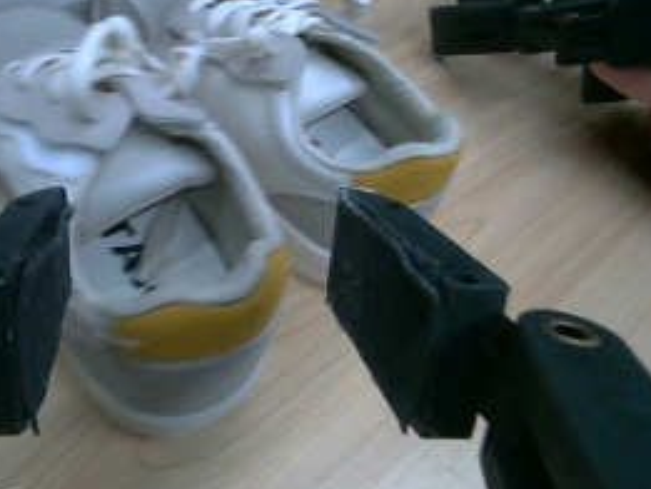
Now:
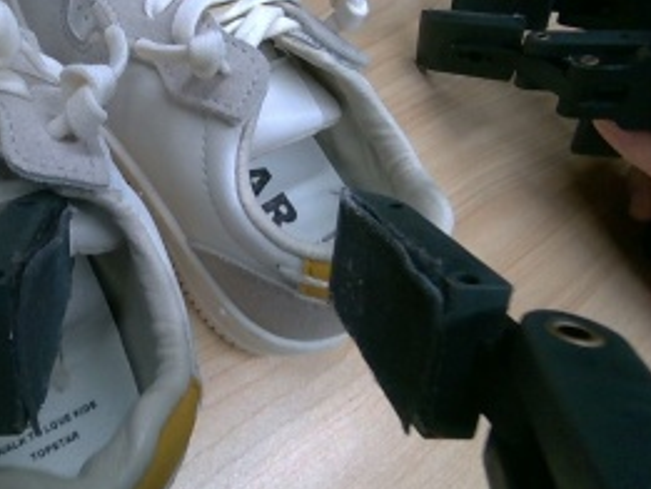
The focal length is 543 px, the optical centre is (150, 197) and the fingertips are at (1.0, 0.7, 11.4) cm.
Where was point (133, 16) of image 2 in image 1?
[201, 31]
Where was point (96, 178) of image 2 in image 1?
[197, 117]
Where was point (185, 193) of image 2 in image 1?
[255, 147]
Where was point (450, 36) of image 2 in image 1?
[456, 24]
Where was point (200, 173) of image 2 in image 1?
[264, 130]
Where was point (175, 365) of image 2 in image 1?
[268, 235]
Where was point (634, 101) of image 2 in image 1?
[617, 41]
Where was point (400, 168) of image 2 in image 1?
[418, 113]
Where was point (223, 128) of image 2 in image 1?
[276, 92]
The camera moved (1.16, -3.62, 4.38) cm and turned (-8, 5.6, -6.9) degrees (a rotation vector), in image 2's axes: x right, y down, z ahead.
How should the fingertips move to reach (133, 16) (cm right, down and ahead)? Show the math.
Match in image 1: (201, 31)
Lens distortion: small
Corrected for the turn = (201, 31) rotated by (8, -5.6, 6.9) degrees = (174, -50)
Shift in y = -50 - 16 = -66 px
Pixels from centre = -50 - 197 = -247 px
Depth = (focal length × move down - pixels from centre × move ahead) / shift = (543 × (-3.62) - (-247) × 4.38) / (-66) = (-1965.66 - (-1081.86)) / (-66) = -883.8 / (-66) = 13.4 cm
Right of the camera = (x - centre x) × depth / focal length = (133 - 150) × 13.4 / 543 = -0.4 cm
Down from the camera = (y - centre y) × depth / focal length = (16 - 197) × 13.4 / 543 = -4.5 cm
Offset = (right, down, depth) - fingertips = (-0.4, -4.5, 13.4) - (1.0, 0.7, 11.4) = (-1.4, -5.2, 2.0) cm
Between the fingers? no
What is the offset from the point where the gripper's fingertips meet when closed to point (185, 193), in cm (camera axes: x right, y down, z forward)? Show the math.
Match in image 1: (255, 147)
Lens distortion: small
Corrected for the turn = (255, 147) rotated by (8, -5.6, 6.9) degrees = (212, 80)
Shift in y = 80 - 193 = -113 px
Pixels from centre = 80 - 197 = -117 px
Depth = (focal length × move down - pixels from centre × move ahead) / shift = (543 × (-3.62) - (-117) × 4.38) / (-113) = (-1965.66 - (-512.46)) / (-113) = -1453.2 / (-113) = 12.9 cm
Right of the camera = (x - centre x) × depth / focal length = (185 - 150) × 12.9 / 543 = 0.8 cm
Down from the camera = (y - centre y) × depth / focal length = (193 - 197) × 12.9 / 543 = -0.1 cm
Offset = (right, down, depth) - fingertips = (0.8, -0.1, 12.9) - (1.0, 0.7, 11.4) = (-0.2, -0.8, 1.5) cm
Between the fingers? no
